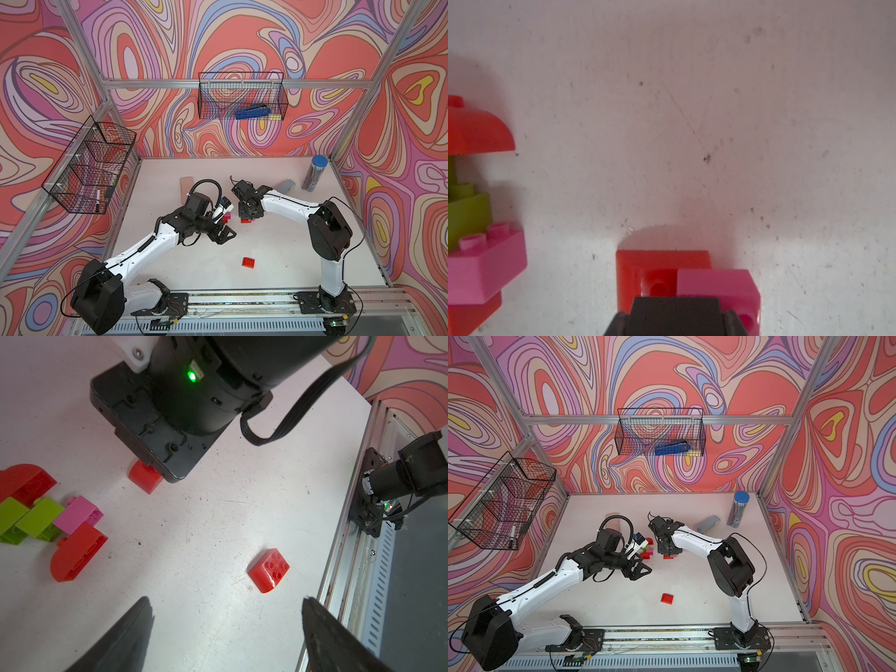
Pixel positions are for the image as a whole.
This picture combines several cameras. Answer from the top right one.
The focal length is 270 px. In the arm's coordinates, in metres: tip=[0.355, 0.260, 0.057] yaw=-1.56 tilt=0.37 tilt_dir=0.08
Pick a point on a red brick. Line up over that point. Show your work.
Red brick: pixel (660, 259)
Spot straight below the gripper: (680, 326)
Offset right in the image ≈ -0.011 m
Offset up in the image ≈ 0.008 m
Image right, in the arm's axes = (cos(yaw), sin(yaw)) = (cos(-1.56), sin(-1.56)) = (0.011, -1.000)
Image up, in the arm's axes = (-sin(yaw), cos(yaw)) = (1.000, 0.011)
Move = offset right · image right + offset up · image up = -0.011 · (0.011, -1.000) + 0.008 · (1.000, 0.011) = (0.008, 0.011) m
Target = tip + move = (0.355, 0.260) + (0.008, 0.011) = (0.363, 0.271) m
Distance to move = √(0.008² + 0.011²) = 0.014 m
Already lined up (within 0.02 m)? 0.014 < 0.02, so yes
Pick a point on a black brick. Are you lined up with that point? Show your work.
Black brick: pixel (675, 333)
Spot straight below the gripper: (680, 326)
Offset right in the image ≈ -0.001 m
Offset up in the image ≈ 0.010 m (measured in the arm's xy plane; from this camera angle, the point appears below the landing spot)
Image right, in the arm's axes = (cos(yaw), sin(yaw)) = (cos(-1.56), sin(-1.56)) = (0.011, -1.000)
Image up, in the arm's axes = (-sin(yaw), cos(yaw)) = (1.000, 0.011)
Move = offset right · image right + offset up · image up = -0.001 · (0.011, -1.000) + 0.010 · (1.000, 0.011) = (0.010, 0.001) m
Target = tip + move = (0.355, 0.260) + (0.010, 0.001) = (0.365, 0.261) m
Distance to move = √(0.010² + 0.001²) = 0.010 m
Lined up (within 0.02 m)? 0.010 < 0.02, so yes
